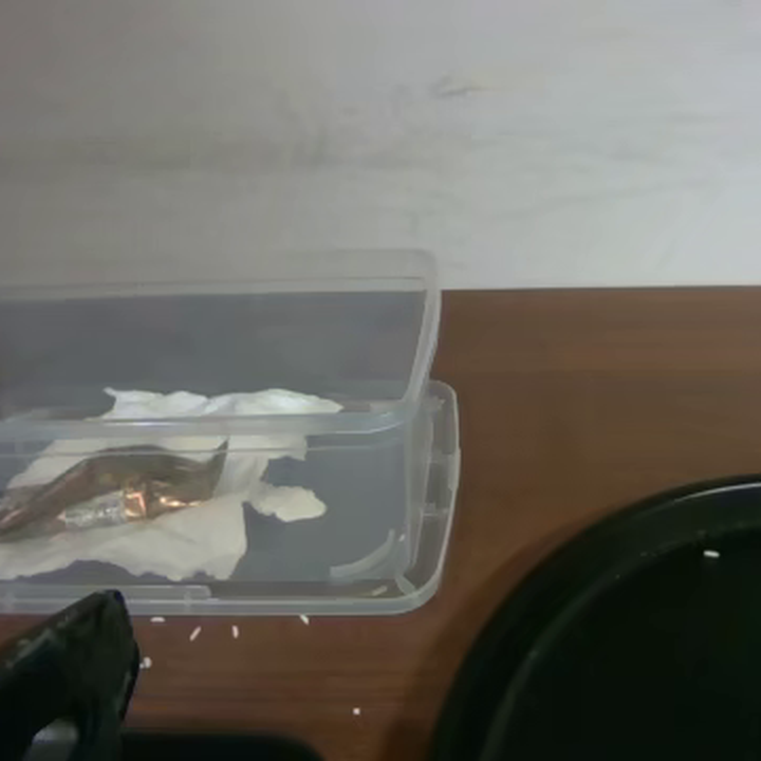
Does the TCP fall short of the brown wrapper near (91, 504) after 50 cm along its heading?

Nope

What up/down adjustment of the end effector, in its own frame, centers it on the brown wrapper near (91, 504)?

12.8 cm down

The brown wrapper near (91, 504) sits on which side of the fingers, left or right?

Left

